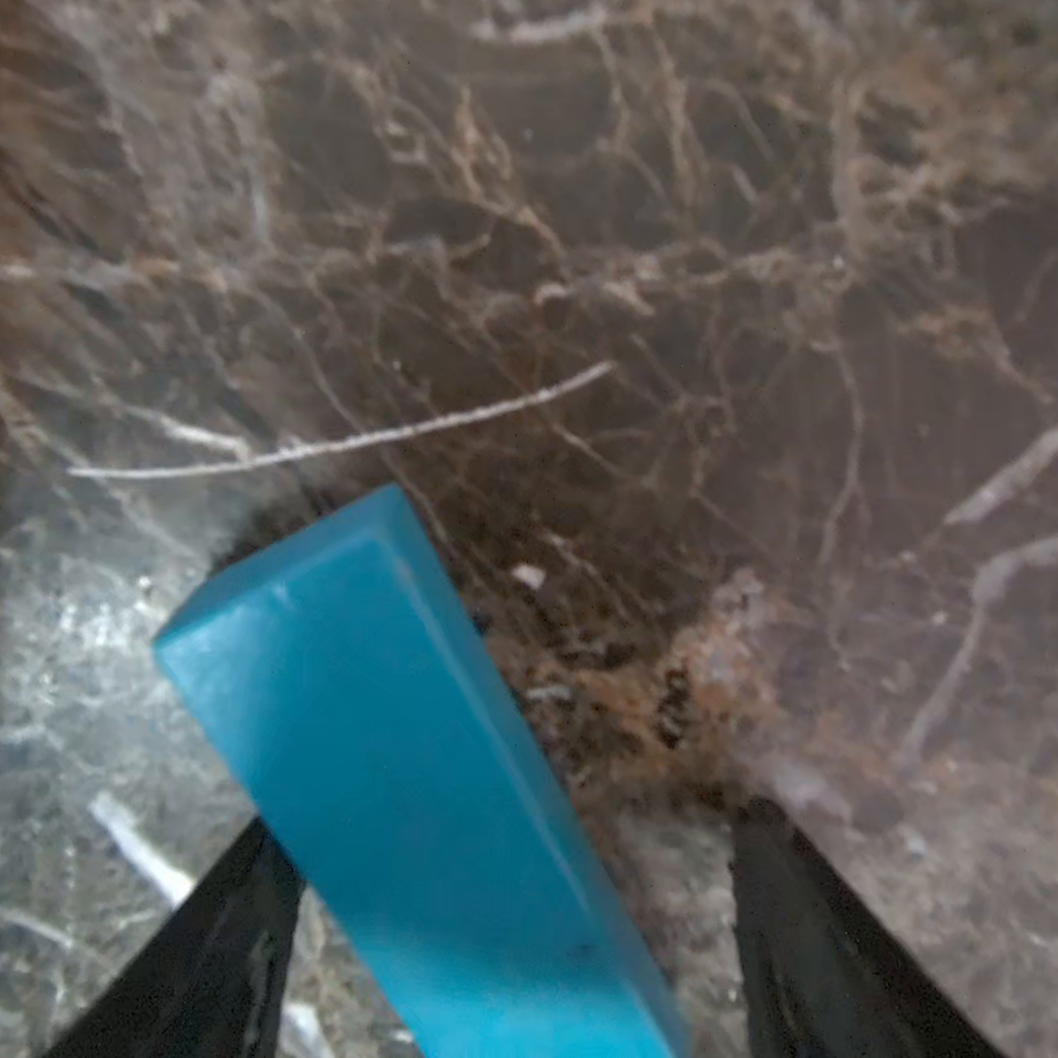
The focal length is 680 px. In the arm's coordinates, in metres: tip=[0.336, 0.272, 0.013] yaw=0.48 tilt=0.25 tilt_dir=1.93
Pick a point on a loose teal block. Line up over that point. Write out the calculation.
Loose teal block: at (388, 746)
Where the gripper would land: (518, 840)
Offset right in the picture ≈ -0.015 m
Offset up in the picture ≈ 0.025 m
Picture right, in the arm's axes = (cos(yaw), sin(yaw)) = (cos(0.48), sin(0.48)) = (0.887, 0.462)
Picture up, in the arm's axes = (-sin(yaw), cos(yaw)) = (-0.462, 0.887)
Move = offset right × picture right + offset up × picture up = -0.015 × (0.887, 0.462) + 0.025 × (-0.462, 0.887) = (-0.025, 0.015) m
Target = tip + move = (0.336, 0.272) + (-0.025, 0.015) = (0.311, 0.287) m
Distance to move = √((-0.025)² + 0.015²) = 0.029 m
Lined up to begin with (within 0.02 m)? 0.029 ≥ 0.02, so no
